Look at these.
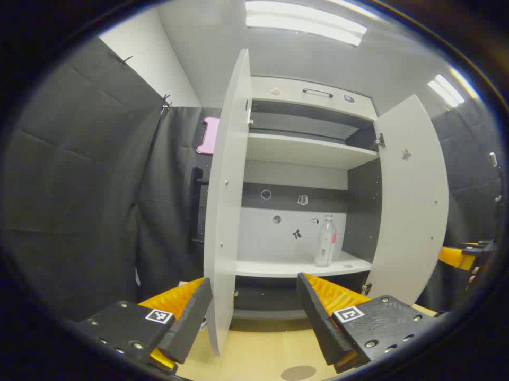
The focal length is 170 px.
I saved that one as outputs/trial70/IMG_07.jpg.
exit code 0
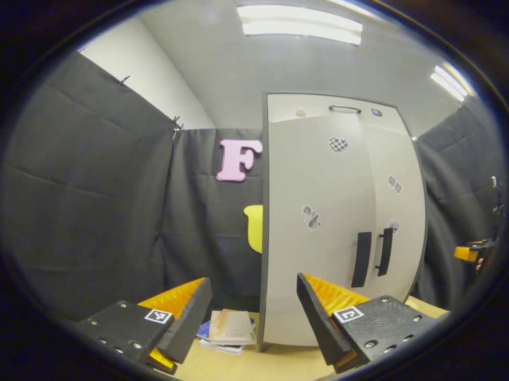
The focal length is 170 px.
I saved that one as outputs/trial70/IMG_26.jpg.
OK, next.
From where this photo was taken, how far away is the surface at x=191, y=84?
175.8 cm

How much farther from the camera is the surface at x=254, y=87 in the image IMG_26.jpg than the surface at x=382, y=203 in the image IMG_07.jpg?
142.2 cm

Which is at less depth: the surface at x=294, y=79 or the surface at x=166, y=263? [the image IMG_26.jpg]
the surface at x=166, y=263

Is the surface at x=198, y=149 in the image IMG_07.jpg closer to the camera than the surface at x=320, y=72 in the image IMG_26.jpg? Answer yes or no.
yes

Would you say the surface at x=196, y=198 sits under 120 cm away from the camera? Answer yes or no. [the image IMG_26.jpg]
yes

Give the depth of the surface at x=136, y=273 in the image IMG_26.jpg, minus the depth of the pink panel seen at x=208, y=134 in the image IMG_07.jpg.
-46.0 cm

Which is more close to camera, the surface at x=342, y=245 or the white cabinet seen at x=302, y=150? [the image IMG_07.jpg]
the white cabinet seen at x=302, y=150

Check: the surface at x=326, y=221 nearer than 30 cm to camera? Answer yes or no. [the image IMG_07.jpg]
no

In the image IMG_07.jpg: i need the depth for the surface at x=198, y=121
106.3 cm

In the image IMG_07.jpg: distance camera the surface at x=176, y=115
104.6 cm

